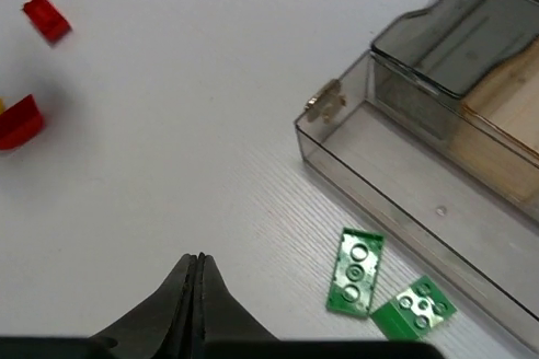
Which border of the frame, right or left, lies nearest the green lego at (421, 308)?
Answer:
Right
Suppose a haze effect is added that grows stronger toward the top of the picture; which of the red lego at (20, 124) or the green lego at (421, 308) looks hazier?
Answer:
The red lego
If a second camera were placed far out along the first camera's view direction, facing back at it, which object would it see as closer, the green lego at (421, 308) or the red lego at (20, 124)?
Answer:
The red lego
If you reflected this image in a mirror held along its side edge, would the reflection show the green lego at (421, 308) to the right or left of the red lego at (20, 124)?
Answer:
Left
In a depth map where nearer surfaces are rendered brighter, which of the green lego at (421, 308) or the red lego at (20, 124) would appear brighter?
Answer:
The green lego
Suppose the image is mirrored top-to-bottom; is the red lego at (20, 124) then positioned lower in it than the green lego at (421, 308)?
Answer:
Yes
